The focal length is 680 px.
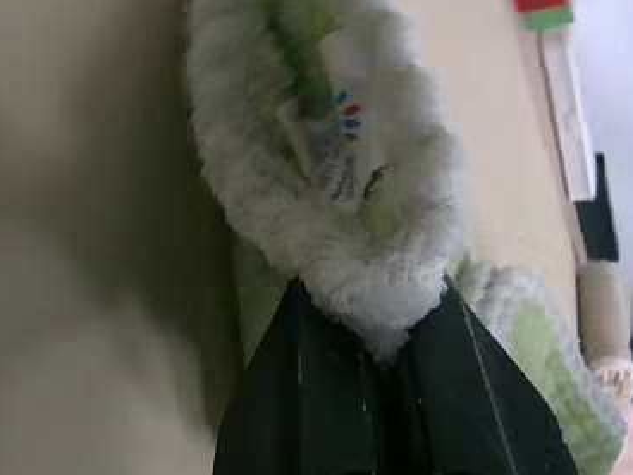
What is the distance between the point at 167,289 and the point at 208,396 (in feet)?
0.062

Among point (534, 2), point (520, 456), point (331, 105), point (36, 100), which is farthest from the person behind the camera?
point (534, 2)

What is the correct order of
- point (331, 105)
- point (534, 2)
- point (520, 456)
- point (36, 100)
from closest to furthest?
1. point (520, 456)
2. point (36, 100)
3. point (331, 105)
4. point (534, 2)

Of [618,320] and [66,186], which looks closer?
[66,186]

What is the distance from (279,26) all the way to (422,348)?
0.229ft

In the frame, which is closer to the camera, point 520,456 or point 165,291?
point 520,456

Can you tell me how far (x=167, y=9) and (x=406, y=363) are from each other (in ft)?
0.242

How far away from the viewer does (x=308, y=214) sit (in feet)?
0.278

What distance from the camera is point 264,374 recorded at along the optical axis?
6.6cm

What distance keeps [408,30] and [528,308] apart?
0.450 feet

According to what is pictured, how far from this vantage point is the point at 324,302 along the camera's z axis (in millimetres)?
71

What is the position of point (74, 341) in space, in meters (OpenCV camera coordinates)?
(-0.030, 0.013, 0.085)

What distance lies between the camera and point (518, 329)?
20.9 centimetres

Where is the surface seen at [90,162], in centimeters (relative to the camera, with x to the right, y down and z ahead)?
(-3.0, -1.0, 9.0)

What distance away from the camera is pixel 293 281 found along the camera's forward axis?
0.255 ft

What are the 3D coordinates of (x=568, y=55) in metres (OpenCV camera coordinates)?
(0.244, -0.177, 0.656)

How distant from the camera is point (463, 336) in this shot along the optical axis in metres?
0.070

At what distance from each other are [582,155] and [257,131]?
681 millimetres

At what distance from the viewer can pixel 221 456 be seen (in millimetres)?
63

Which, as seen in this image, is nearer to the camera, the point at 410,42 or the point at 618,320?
the point at 410,42

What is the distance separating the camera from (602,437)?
0.260 meters

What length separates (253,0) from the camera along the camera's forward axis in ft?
0.356

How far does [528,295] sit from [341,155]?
0.127 metres
